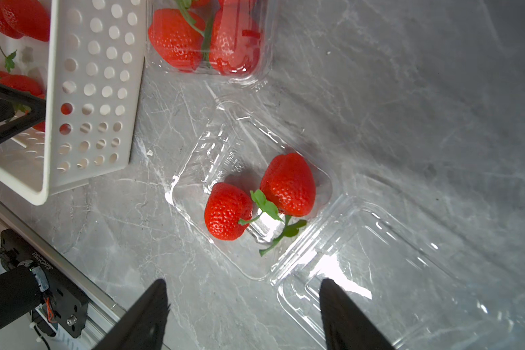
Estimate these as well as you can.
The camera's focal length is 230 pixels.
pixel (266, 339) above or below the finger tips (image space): below
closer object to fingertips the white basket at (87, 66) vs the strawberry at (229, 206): the strawberry
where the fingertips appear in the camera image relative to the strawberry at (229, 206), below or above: below
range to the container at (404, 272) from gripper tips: 13.0 cm
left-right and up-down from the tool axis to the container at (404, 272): 11.1 cm right and 4.7 cm down
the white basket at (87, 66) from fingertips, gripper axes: 12.3 cm left, 7.1 cm up and 12.5 cm forward
